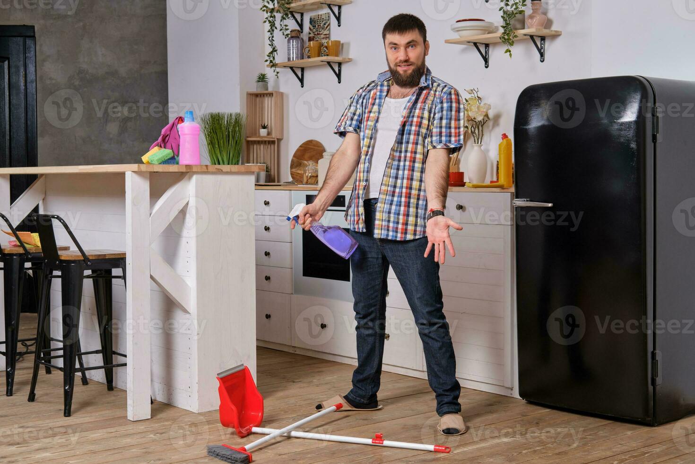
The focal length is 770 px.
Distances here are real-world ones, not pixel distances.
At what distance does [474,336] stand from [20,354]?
2279 mm

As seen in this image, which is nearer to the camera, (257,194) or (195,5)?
(257,194)

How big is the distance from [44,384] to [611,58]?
3.19 m

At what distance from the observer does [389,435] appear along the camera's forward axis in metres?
2.98

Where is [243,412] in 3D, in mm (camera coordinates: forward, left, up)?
(3080, 414, -717)

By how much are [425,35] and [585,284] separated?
47.6 inches

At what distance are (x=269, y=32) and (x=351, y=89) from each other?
819 mm

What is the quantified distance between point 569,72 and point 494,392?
1.61 meters

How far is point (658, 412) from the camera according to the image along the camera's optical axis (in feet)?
10.0

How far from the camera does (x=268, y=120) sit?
5438 mm

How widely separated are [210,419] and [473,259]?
4.68ft

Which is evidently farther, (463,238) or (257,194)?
(257,194)

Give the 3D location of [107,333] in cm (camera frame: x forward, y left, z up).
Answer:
(364, 113, -48)

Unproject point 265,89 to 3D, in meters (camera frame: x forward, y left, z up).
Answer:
(5.43, 0.57, 1.00)

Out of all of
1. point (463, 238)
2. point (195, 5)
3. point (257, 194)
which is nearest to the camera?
point (463, 238)

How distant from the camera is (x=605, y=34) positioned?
367 cm

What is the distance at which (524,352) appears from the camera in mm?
3436

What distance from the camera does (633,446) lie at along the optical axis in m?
2.83

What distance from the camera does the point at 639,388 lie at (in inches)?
120

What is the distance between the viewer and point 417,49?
3010 mm

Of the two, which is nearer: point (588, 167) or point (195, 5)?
point (588, 167)

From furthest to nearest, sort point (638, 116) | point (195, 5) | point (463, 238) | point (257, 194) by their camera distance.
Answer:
1. point (195, 5)
2. point (257, 194)
3. point (463, 238)
4. point (638, 116)

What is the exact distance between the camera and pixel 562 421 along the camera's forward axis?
317 cm
